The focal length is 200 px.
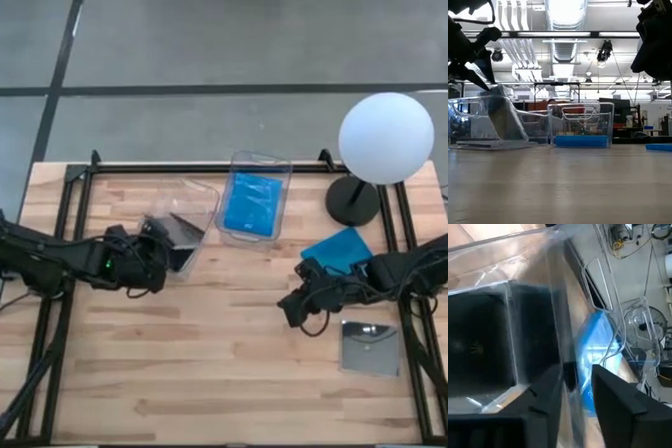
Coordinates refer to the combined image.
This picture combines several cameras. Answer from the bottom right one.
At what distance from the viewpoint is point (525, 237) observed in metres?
0.291

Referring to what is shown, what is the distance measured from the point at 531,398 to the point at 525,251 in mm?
267

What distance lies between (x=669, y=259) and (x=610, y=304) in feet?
10.473

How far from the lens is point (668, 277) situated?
10.635 feet

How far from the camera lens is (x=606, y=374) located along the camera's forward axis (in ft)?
0.295

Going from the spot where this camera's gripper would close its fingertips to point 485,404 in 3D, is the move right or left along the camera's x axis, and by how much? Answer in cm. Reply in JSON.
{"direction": "left", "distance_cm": 9.3}

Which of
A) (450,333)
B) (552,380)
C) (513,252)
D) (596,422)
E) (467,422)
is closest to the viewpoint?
(467,422)

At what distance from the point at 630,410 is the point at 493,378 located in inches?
7.89

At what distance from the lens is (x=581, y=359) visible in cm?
36.4

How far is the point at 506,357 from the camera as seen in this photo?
0.249m

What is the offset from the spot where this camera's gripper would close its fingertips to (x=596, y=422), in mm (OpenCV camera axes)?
(66, 161, 311)

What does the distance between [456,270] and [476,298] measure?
1.35 inches

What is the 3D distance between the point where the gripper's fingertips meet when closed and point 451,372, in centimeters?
14.8

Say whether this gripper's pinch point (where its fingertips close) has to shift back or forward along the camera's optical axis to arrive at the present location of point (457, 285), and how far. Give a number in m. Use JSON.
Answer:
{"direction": "forward", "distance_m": 0.099}

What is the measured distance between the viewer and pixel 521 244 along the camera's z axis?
0.930 ft

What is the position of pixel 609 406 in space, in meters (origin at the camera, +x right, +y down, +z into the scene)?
(0.020, 0.028, 0.079)

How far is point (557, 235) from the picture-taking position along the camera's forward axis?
1.163 ft

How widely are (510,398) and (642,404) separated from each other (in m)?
0.214

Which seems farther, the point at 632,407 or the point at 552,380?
the point at 552,380

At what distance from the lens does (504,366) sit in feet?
0.811

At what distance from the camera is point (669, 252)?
3108 mm

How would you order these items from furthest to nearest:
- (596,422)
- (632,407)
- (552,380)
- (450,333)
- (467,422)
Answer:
(596,422) → (450,333) → (552,380) → (632,407) → (467,422)

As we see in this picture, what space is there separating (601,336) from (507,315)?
23.7 centimetres

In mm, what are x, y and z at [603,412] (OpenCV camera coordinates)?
(19, 33, 86)

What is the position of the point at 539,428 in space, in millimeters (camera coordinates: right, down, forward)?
(-5, 21, 46)

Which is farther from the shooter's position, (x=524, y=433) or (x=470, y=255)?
(x=470, y=255)
